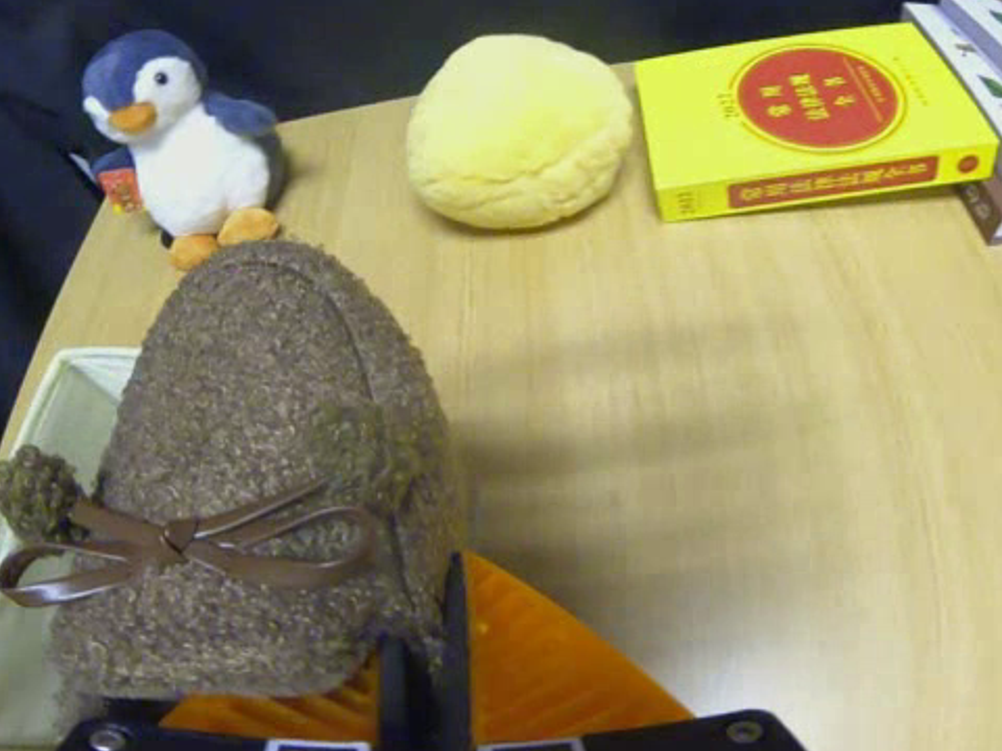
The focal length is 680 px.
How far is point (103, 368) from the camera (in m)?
0.33
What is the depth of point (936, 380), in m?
0.35
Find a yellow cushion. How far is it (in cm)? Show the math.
Pixel: (518, 128)
Opposite edges: (406, 132), (637, 132)
Size in pixels = 637 - 406 = 231 px
True size ~ 16.8 cm
Distance = focal length * true size / size in pixels = 680 * 16.8 / 231 = 49.5 cm
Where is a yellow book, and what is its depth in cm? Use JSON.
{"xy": [810, 117], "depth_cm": 44.9}
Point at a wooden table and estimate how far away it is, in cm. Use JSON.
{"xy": [850, 426], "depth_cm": 35.4}
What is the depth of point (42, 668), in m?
0.27
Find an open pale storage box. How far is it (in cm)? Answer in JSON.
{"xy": [9, 687], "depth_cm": 24.1}
